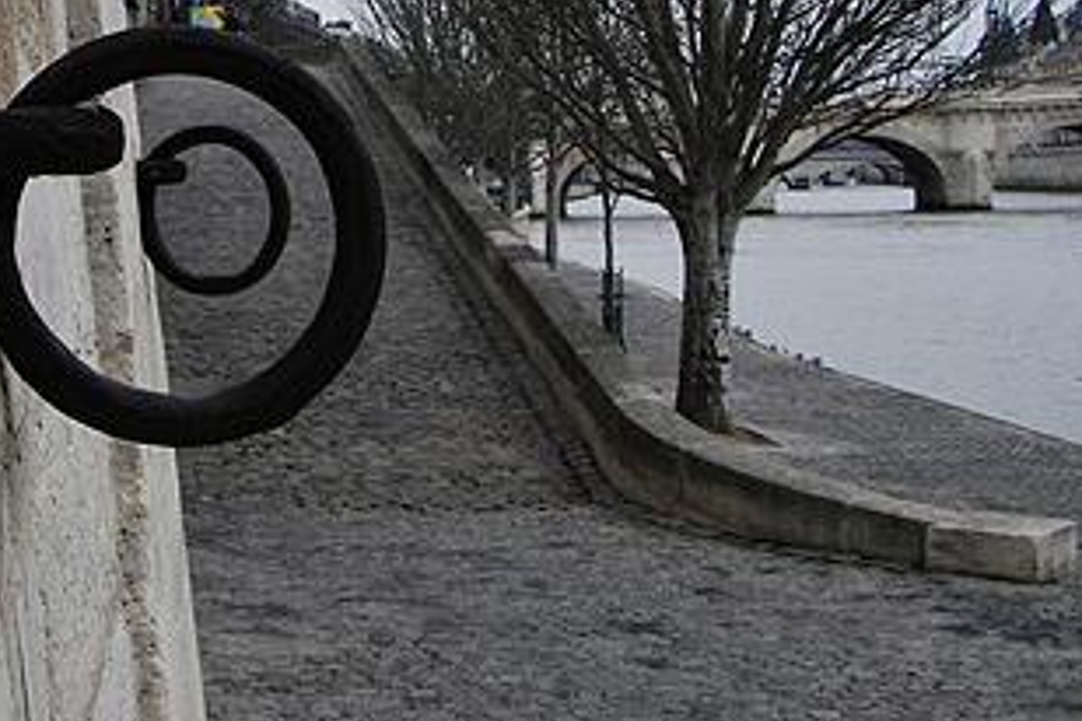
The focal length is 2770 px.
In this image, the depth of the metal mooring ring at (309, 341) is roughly 205 cm.
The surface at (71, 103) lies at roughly 221 cm from the camera.
